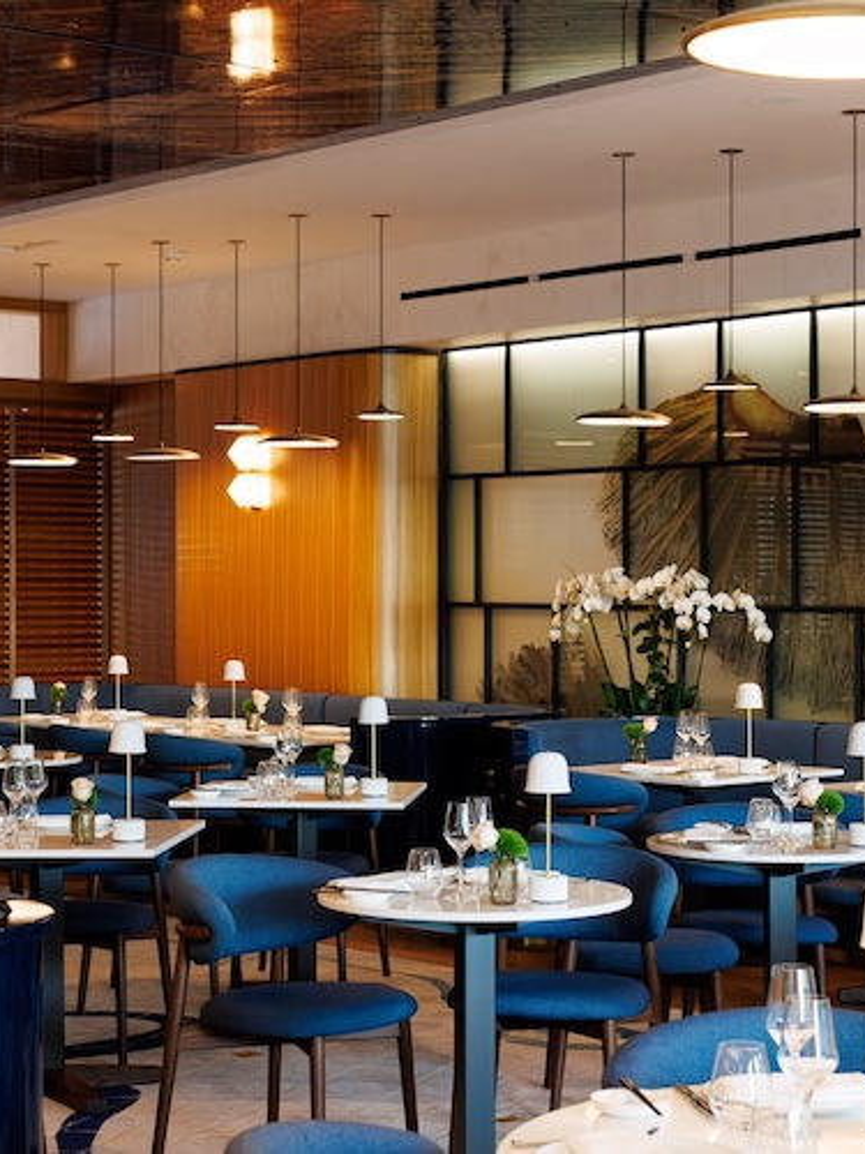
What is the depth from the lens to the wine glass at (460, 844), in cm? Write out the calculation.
Opposite edges: (463, 799), (457, 879)
True size across the line of sight ≈ 21.4 cm
Size in pixels = √((463 − 457)² + (879 − 799)²) = 80 px
Focal length ≈ 2180 px
Depth = focal length × true size ÷ size in pixels = 2180 × 21.4 ÷ 80 = 583.1 cm
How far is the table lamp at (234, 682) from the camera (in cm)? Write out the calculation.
Opposite edges: (234, 658), (234, 719)
True size across the line of sight ≈ 37.4 cm
Size in pixels = 719 − 658 = 61 px
Depth = focal length × true size ÷ size in pixels = 2180 × 37.4 ÷ 61 = 1336.6 cm
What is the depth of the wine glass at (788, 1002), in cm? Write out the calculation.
Opposite edges: (800, 962), (785, 1052)
True size across the line of sight ≈ 13.3 cm
Size in pixels = √((800 − 785)² + (1052 − 962)²) = 91 px
Depth = focal length × true size ÷ size in pixels = 2180 × 13.3 ÷ 91 = 318.6 cm
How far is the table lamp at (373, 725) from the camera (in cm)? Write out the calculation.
Opposite edges: (382, 695), (370, 776)
True size across the line of sight ≈ 35.7 cm
Size in pixels = √((382 − 370)² + (776 − 695)²) = 82 px
Depth = focal length × true size ÷ size in pixels = 2180 × 35.7 ÷ 82 = 949.1 cm
